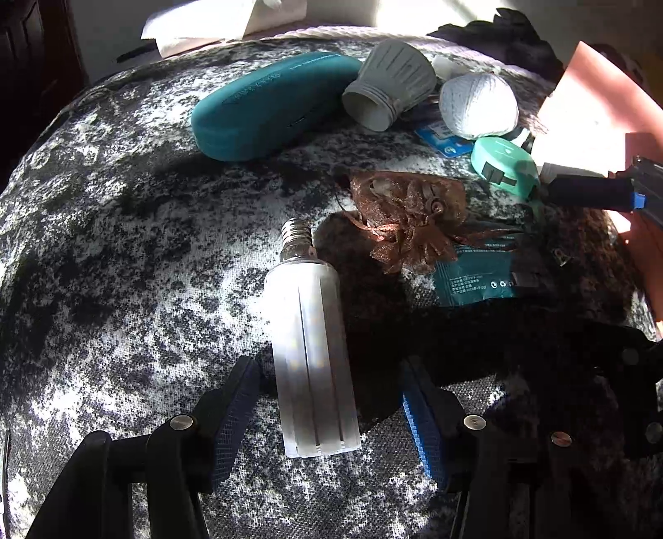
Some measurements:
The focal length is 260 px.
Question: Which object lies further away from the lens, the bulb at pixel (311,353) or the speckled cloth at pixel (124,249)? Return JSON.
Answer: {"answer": "speckled cloth"}

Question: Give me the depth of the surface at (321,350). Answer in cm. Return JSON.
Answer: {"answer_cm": 9.6}

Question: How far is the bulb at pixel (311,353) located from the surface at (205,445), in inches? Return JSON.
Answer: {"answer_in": 1.8}

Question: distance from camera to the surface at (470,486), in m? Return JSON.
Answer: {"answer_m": 0.049}

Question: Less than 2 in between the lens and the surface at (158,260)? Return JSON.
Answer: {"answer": false}

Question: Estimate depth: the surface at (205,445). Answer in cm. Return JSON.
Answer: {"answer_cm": 6.4}

